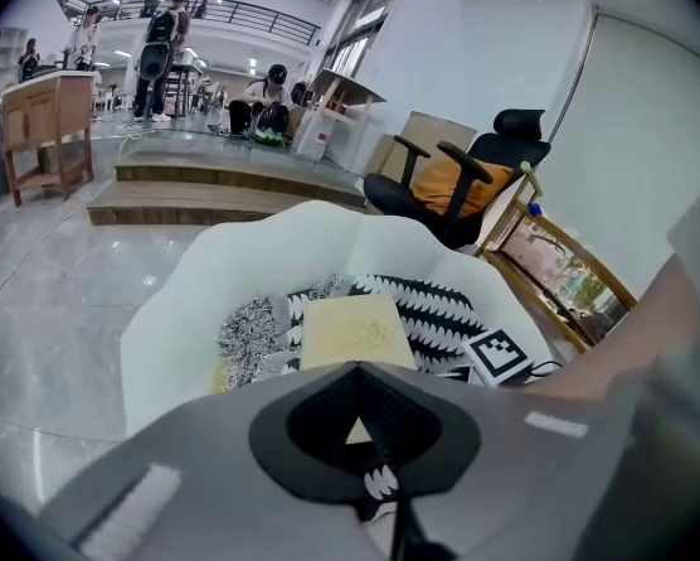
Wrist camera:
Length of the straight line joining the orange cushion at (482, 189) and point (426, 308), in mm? Roughly 579 mm
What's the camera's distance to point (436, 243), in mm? Roughly 494 mm
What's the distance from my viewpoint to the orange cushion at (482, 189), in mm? Roughly 593 mm
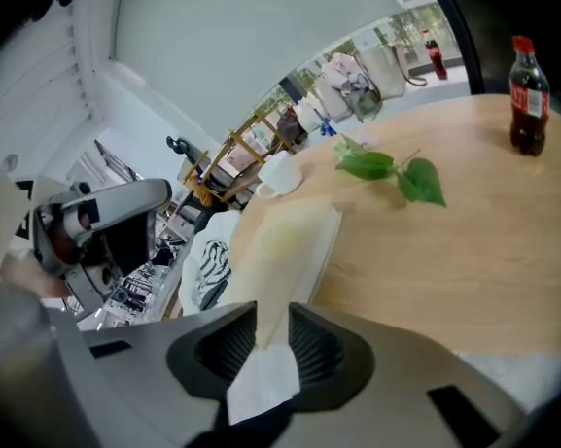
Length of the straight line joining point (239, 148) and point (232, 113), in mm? Roughly 314 mm
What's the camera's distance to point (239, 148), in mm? Roughly 1119 mm
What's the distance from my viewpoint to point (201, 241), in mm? Roughly 1035 mm
